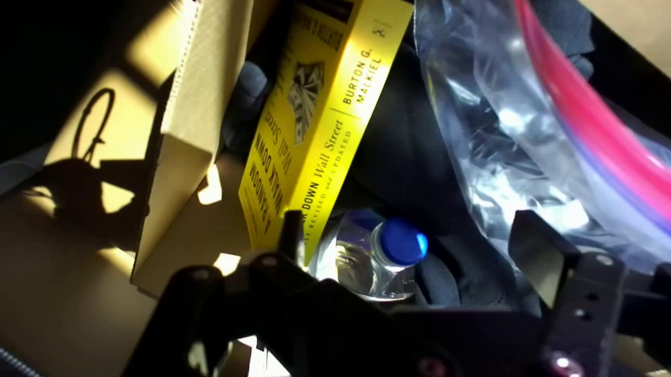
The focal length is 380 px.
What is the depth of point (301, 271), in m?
0.110
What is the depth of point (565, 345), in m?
0.073
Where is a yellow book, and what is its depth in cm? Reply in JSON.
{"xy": [346, 32], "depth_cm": 22.4}
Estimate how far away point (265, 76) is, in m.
0.312
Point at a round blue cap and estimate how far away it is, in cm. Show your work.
Pixel: (404, 242)
Edges: (380, 228), (424, 257)
Apparent size = √((424 − 380)² + (257 − 228)²) = 53 px
Real size ≈ 3.1 cm
Depth = focal length × real size ÷ apparent size = 380 × 3.1 ÷ 53 = 22.2 cm
